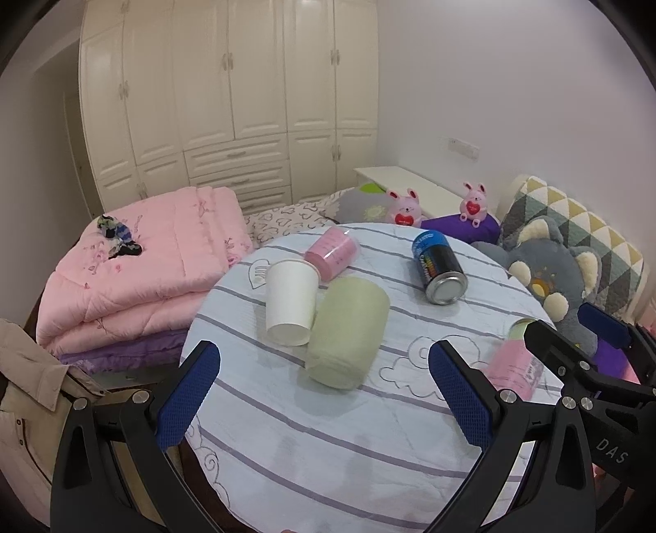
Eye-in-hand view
camera-nearest of the surface at 203,468 and the surface at 391,86:
the surface at 203,468
camera-to-surface at 201,228 distance:
91.4 centimeters
sensor-to-round table near 328,431 distance:
20.5 centimeters
straight-line distance the surface at 139,201 to the small pink cup near 332,252:
135.5 centimeters
folded pink quilt (x, y):
135,271
the white paper cup distance to camera:
27.3 centimeters
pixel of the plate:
not found
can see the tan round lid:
0
